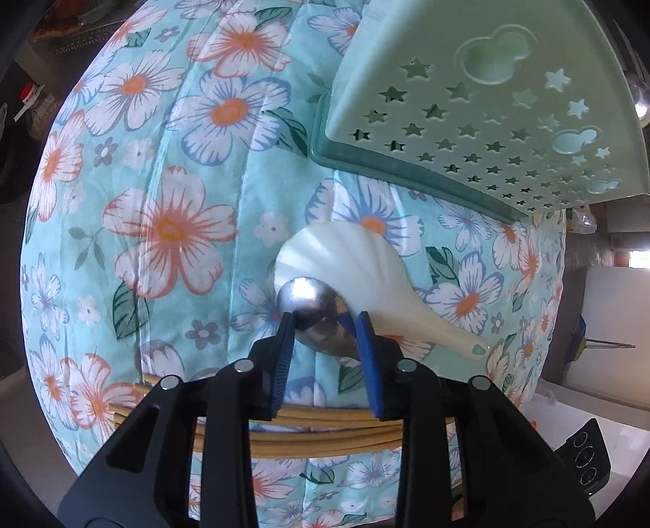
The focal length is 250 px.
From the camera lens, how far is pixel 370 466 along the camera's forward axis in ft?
0.45

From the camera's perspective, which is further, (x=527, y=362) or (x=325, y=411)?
(x=527, y=362)

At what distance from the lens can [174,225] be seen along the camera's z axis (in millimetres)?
105

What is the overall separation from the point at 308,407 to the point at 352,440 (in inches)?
1.57

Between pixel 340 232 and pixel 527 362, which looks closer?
pixel 340 232

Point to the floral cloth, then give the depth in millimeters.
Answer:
(171,163), 102 millimeters

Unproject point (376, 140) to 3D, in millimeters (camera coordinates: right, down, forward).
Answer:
(24, -56, 108)

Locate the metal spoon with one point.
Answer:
[313, 309]

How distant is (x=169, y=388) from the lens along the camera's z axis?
61mm

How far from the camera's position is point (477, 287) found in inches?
6.03

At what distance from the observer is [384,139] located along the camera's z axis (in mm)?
106

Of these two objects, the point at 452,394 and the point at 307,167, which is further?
the point at 307,167

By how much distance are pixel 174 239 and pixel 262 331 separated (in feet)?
0.21

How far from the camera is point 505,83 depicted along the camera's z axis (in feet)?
0.16

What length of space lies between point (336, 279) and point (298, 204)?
43mm

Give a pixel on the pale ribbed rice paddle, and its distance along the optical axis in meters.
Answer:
(366, 268), 0.129 meters

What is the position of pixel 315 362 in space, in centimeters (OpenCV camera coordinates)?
(-0.6, 5.7, 12.9)

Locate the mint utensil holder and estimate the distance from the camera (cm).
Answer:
(488,102), 6.2 cm

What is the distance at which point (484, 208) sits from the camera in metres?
0.15

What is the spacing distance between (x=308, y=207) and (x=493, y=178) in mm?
109

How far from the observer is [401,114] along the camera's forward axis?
8.5 cm
